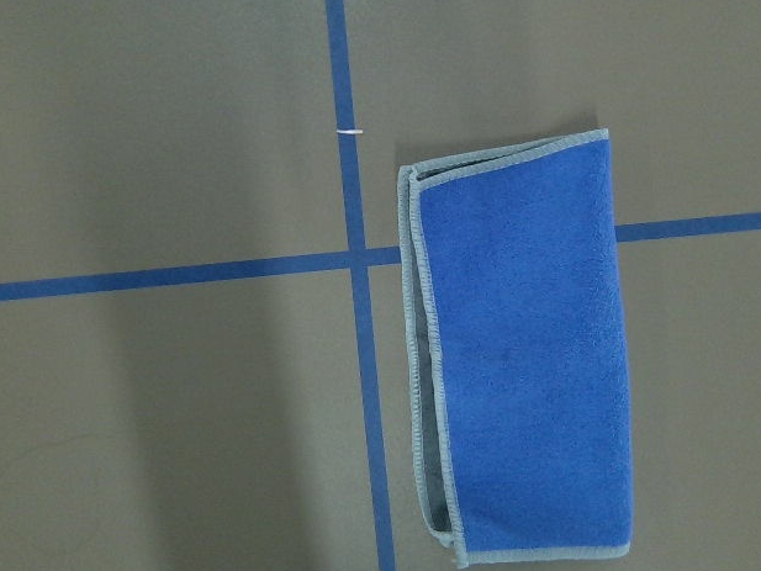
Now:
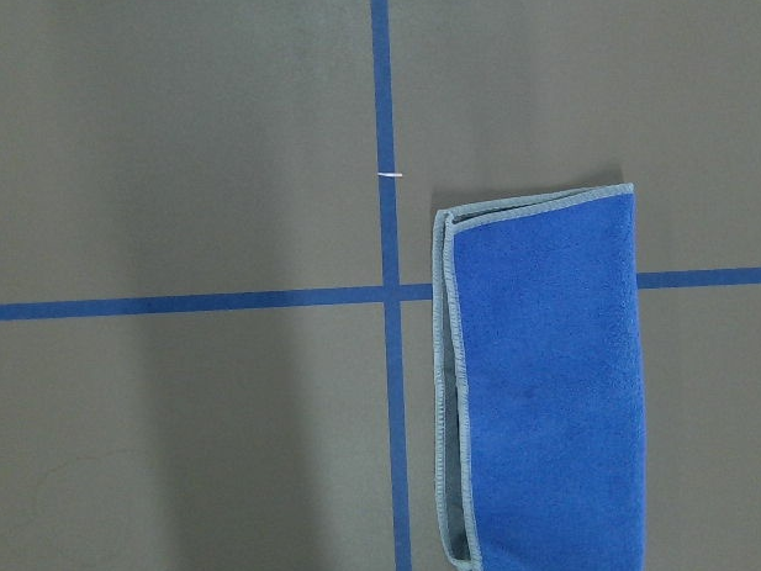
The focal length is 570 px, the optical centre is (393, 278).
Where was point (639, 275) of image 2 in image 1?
[618, 227]
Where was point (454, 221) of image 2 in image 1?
[419, 178]
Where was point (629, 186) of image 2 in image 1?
[604, 132]
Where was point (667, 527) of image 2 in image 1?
[656, 488]
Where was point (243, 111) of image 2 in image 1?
[189, 70]
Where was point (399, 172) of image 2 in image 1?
[359, 128]
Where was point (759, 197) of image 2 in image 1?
[742, 140]
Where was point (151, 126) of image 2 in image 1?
[92, 90]
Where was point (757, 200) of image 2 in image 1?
[741, 142]
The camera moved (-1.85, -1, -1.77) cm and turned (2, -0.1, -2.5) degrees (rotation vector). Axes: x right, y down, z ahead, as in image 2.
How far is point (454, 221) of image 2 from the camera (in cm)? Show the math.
In image 1: (419, 178)
Lens distortion: small
Without the rotation = (419, 178) rotated by (-2, 0.1, 2.5) degrees = (424, 200)
Disparity in x = 424 - 454 = -30 px
Pixels from centre = 424 - 393 = 31 px
Depth = (focal length × move right - pixels from centre × move ahead) / disparity = (570 × (-1.85) - 31 × (-1.77)) / (-30) = (-1054.5 - (-54.87)) / (-30) = -999.63 / (-30) = 33.3 cm
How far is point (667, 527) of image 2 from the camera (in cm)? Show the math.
In image 1: (656, 488)
Lens distortion: small
Without the rotation = (656, 488) rotated by (-2, 0.1, 2.5) degrees = (651, 523)
Disparity in x = 651 - 667 = -16 px
Pixels from centre = 651 - 393 = 258 px
Depth = (focal length × move right - pixels from centre × move ahead) / disparity = (570 × (-1.85) - 258 × (-1.77)) / (-16) = (-1054.5 - (-456.66)) / (-16) = -597.84 / (-16) = 37.4 cm
